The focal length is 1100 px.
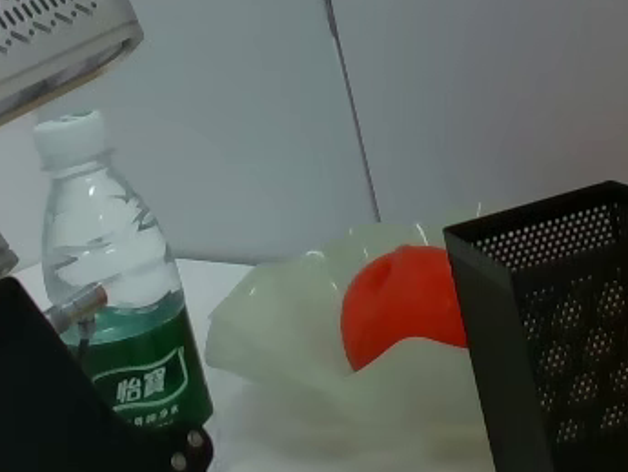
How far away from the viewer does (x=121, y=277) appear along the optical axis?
0.48m

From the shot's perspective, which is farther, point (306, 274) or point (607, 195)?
point (306, 274)

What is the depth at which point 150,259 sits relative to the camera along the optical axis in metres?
0.49

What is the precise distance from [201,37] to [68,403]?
0.51 meters

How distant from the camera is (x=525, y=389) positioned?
0.38 m

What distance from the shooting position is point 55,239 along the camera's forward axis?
47.8cm

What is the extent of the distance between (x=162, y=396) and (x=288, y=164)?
320 mm

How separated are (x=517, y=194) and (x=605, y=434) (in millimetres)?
277

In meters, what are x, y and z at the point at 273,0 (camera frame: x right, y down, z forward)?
(-0.027, -0.158, 0.732)

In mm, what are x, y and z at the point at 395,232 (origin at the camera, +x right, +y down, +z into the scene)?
(47, -2, 640)

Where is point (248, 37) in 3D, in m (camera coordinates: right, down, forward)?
(-0.046, -0.139, 0.762)

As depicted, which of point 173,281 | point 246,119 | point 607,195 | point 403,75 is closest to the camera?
point 607,195

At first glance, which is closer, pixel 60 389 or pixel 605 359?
pixel 60 389

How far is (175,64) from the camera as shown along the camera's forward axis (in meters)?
0.83

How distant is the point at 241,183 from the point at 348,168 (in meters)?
0.12

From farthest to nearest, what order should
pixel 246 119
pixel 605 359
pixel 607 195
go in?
1. pixel 246 119
2. pixel 607 195
3. pixel 605 359

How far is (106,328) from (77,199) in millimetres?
58

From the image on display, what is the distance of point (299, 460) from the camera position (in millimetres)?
514

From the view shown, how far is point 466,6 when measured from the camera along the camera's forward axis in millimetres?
622

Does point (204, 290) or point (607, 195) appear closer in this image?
point (607, 195)

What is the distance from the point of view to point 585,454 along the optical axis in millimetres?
382

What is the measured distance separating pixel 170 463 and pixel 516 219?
171 mm

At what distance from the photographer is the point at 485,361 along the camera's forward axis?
42.1 cm
